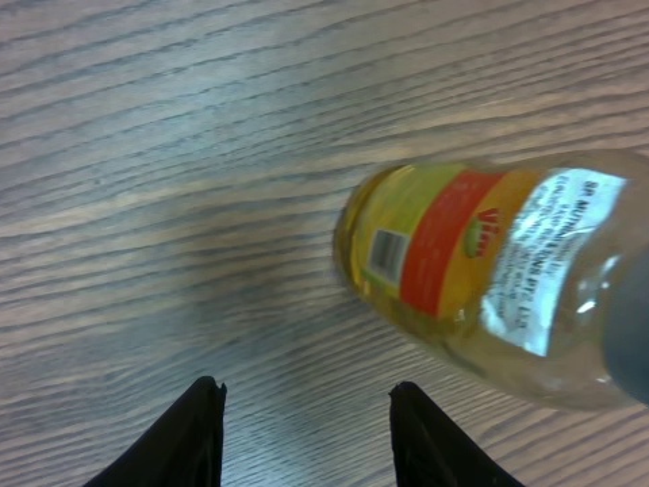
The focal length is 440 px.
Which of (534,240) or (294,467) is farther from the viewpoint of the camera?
(294,467)

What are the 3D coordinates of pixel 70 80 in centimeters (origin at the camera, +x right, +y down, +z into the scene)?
(-10.1, -6.5, 17.1)

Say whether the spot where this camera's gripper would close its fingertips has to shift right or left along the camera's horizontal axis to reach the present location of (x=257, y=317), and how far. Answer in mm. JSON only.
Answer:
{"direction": "left", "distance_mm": 29}

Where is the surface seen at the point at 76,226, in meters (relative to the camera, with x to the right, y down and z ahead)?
(-0.102, -0.007, 0.179)

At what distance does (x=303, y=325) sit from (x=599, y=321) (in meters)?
0.143

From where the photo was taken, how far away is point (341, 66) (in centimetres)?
19.4

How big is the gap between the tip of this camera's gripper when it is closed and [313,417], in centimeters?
12.8

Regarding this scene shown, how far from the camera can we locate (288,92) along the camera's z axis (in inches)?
7.49

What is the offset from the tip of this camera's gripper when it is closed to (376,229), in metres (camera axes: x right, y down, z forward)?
(0.020, -0.040, 0.067)

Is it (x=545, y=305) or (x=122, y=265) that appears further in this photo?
(x=122, y=265)

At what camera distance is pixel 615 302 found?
7.5cm

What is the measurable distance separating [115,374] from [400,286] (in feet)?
0.445

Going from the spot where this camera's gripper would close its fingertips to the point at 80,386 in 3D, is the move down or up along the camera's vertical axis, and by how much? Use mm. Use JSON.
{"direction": "down", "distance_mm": 27}

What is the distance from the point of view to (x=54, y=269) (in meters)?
0.179

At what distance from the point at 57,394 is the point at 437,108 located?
21.2 centimetres

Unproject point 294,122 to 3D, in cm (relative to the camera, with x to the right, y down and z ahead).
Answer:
(-1.3, -5.3, 19.2)

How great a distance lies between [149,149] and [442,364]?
173 millimetres

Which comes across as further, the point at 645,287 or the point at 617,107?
the point at 617,107

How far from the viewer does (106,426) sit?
0.630 ft

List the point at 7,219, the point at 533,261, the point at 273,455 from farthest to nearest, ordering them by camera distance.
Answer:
the point at 273,455 → the point at 7,219 → the point at 533,261

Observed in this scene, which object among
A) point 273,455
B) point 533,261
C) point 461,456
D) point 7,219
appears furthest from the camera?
point 273,455

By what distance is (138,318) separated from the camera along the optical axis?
18.9cm

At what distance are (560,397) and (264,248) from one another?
0.135 metres

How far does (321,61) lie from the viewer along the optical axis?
7.54 inches

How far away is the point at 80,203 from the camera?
178 millimetres

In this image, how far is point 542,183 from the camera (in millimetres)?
93

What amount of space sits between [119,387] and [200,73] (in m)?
0.140
